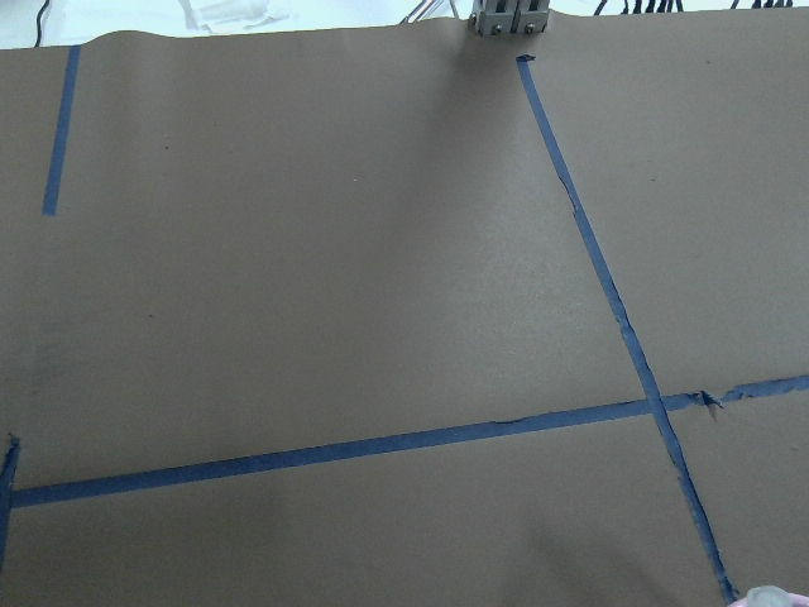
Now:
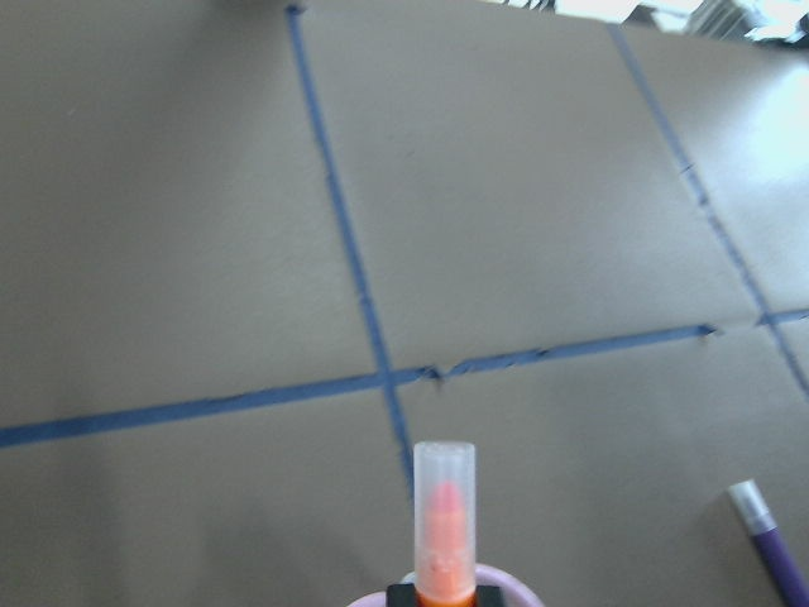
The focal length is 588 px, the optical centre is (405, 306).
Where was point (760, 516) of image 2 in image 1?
out of view
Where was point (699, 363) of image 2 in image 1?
out of view
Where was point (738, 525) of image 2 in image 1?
out of view
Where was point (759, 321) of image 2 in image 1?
out of view
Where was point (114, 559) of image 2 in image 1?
out of view
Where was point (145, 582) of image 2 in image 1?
out of view
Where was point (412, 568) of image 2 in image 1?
out of view
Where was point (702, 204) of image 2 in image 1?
out of view
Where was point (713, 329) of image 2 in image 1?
out of view
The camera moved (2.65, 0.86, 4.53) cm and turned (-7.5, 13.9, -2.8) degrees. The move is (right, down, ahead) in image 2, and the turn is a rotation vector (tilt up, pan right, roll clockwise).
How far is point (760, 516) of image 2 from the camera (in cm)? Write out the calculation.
Match in image 1: out of view, so can't triangulate
Depth ≈ 37.9 cm
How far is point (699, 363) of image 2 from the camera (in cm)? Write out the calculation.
Match in image 1: out of view, so can't triangulate
Depth ≈ 41.9 cm
